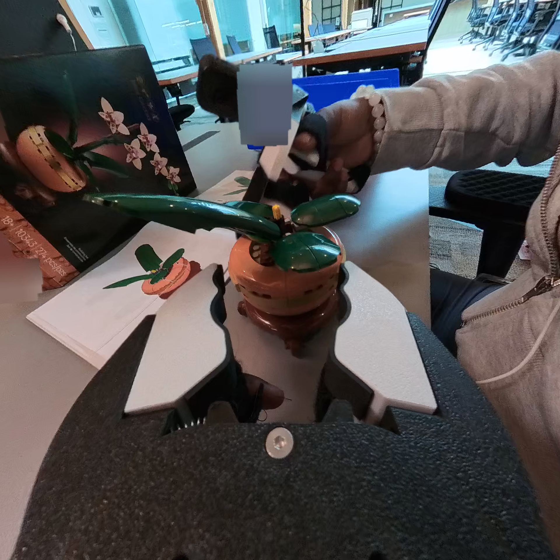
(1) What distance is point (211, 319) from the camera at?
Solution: That's 8.7 centimeters.
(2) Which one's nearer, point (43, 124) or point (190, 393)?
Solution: I'd say point (190, 393).
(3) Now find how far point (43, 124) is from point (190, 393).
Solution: They're about 32.8 centimeters apart.
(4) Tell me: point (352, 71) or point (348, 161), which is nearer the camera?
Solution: Pretty sure it's point (348, 161).
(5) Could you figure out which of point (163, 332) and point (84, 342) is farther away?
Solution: I think point (84, 342).
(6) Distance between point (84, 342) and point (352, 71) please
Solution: About 201.0 centimeters apart.
